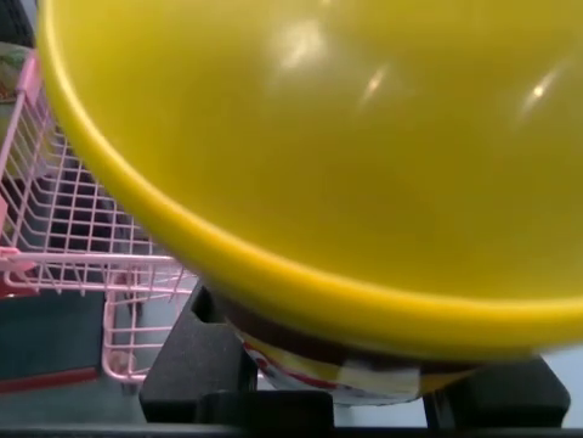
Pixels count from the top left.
i need the depth for the spot near 32,231
Approximately 19.3 inches.
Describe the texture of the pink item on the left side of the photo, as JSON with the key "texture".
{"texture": "open wire grid"}
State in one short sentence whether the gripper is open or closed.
The gripper is open, with its black fingers spread apart around an object.
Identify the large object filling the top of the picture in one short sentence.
It is a shiny yellow object with a rounded rim, like a bowl or cup.
is point 52,314 behind point 4,57 depth-wise
Yes or no?
Yes.
Is the gap between the camera and point 102,414 smaller than 20 inches? Yes or no?
No.
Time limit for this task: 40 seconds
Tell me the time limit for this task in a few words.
40 seconds
